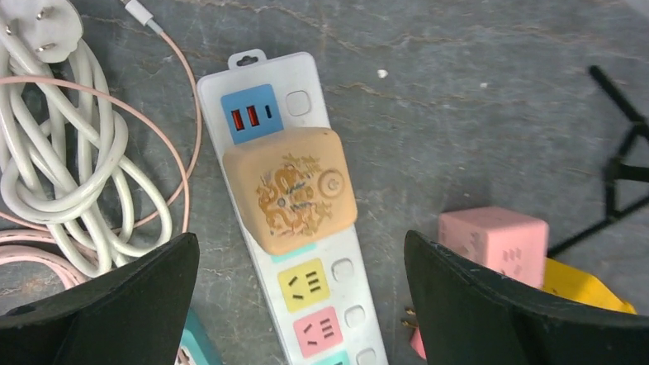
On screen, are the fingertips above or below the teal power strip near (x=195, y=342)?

The fingertips appear above the teal power strip near (x=195, y=342) in the picture.

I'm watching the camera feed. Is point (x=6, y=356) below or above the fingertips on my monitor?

Point (x=6, y=356) appears below the fingertips in the 2D image.

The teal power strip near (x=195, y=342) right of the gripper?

no

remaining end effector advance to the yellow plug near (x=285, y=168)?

About 4 centimetres along the axis.

